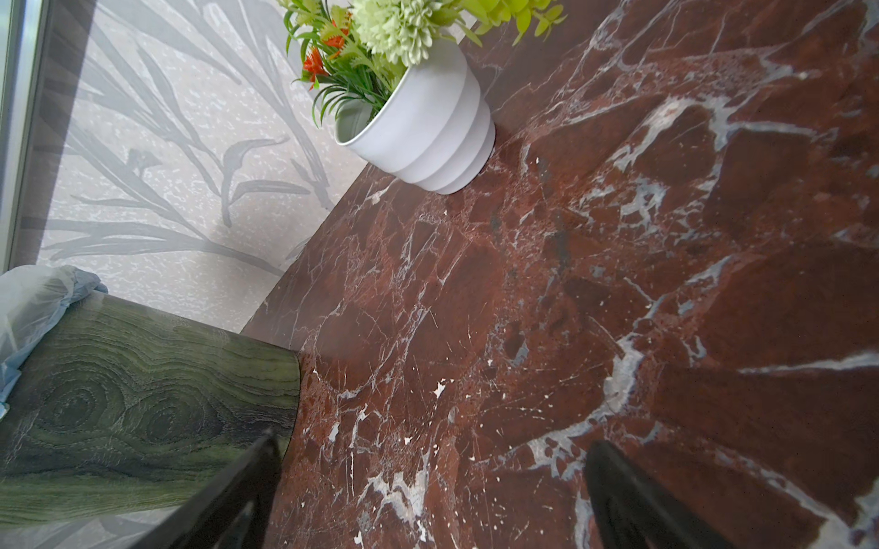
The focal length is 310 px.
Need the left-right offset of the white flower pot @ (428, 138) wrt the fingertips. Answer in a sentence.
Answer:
I'd say 0.4 cm right.
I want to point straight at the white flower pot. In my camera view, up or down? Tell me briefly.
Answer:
Up.
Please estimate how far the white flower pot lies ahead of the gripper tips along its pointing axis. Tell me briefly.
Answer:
Roughly 21.1 cm.
